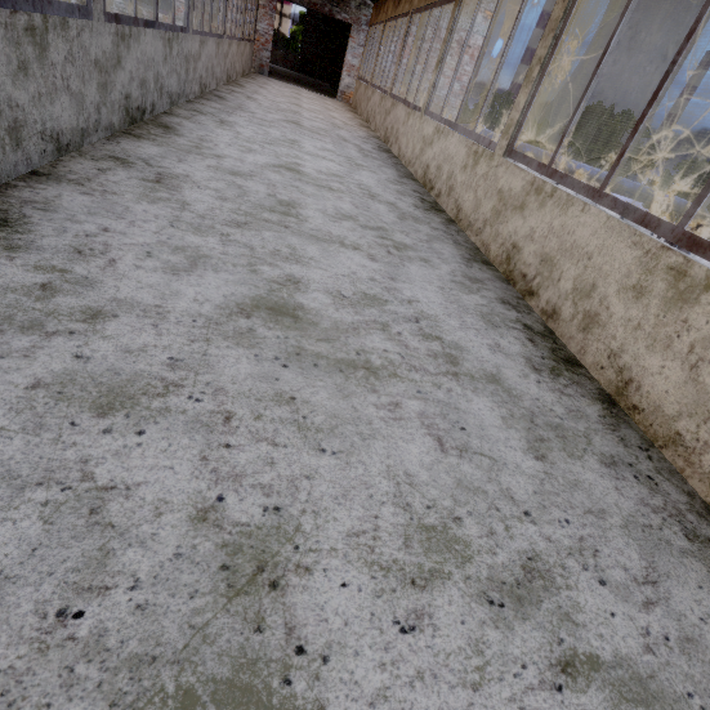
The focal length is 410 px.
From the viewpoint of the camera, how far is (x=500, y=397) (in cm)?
197

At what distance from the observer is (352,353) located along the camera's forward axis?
6.37 feet

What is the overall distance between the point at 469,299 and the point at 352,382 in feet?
4.85

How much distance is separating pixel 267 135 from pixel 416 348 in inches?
190

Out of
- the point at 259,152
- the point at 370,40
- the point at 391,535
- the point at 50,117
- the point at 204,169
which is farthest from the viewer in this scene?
the point at 370,40

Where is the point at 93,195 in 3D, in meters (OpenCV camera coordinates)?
(-1.58, -0.97, 2.59)

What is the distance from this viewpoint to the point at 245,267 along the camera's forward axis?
2359 millimetres

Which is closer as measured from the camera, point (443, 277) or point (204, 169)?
point (443, 277)

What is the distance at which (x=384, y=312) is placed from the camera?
2.37 m

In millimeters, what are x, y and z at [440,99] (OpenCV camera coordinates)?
(3141, -9337, 14856)

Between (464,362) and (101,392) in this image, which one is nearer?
(101,392)

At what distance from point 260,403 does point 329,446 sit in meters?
0.30

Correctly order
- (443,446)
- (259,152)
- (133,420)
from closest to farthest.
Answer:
(133,420)
(443,446)
(259,152)

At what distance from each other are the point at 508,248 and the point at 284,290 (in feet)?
7.30

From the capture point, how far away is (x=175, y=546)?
41.3 inches

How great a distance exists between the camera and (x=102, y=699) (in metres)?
0.80

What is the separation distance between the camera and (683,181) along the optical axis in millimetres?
28342

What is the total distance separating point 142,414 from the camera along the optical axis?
1352 mm

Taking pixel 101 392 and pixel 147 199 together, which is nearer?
pixel 101 392

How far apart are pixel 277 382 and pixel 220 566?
2.40 feet

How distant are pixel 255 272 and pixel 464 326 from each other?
1.27 meters

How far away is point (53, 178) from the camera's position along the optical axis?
263 cm

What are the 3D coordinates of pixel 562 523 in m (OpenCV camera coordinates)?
(0.74, 0.60, 1.42)
